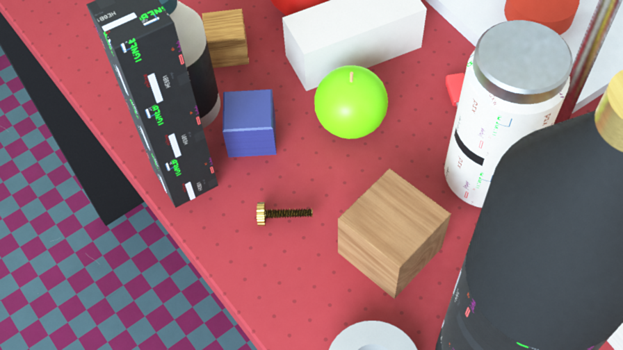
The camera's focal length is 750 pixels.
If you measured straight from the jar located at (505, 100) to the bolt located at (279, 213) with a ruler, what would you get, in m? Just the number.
0.202

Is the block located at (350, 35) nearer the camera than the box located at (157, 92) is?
No.

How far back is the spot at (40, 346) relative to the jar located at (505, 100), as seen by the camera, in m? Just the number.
0.699

